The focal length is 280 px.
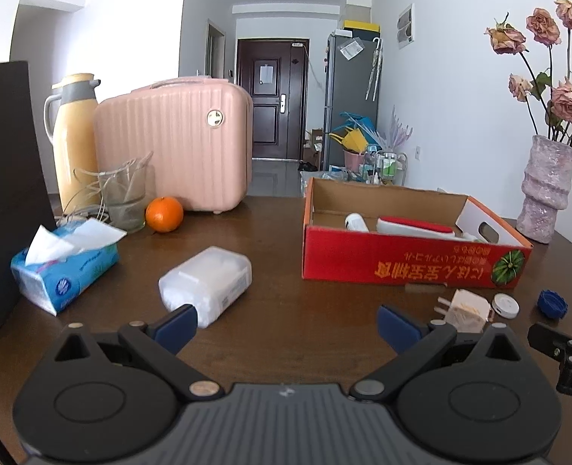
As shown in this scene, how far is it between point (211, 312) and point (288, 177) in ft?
11.718

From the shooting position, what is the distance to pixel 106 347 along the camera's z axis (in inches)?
3.03

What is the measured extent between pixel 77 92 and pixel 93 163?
0.166 metres

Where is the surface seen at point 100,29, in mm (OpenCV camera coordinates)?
(-1989, -2188, 1932)

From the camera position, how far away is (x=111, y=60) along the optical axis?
2098 millimetres

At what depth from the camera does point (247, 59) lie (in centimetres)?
401.6

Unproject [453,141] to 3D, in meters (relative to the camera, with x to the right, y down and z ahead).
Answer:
(0.881, -0.486, 1.248)

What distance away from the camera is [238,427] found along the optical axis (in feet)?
0.149

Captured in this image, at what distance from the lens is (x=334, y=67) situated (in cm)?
256.0

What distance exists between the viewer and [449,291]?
0.312 metres

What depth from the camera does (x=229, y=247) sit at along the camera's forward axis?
40.2cm

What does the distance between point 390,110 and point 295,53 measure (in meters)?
2.566

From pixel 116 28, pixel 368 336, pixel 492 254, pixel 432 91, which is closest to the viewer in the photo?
pixel 368 336

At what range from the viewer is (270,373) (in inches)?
8.30

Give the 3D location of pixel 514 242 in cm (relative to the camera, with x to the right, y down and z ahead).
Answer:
(34.2, 1.3, 32.1)

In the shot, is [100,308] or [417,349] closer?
[417,349]

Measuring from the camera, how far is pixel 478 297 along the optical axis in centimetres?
23.7

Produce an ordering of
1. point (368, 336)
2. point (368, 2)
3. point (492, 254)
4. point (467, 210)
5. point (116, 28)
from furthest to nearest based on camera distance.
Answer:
1. point (368, 2)
2. point (116, 28)
3. point (467, 210)
4. point (492, 254)
5. point (368, 336)

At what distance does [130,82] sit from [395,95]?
8.312 ft

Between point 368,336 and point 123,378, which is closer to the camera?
point 123,378

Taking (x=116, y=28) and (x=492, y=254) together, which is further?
(x=116, y=28)

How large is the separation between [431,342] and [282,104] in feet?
15.637

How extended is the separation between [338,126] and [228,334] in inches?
111.77
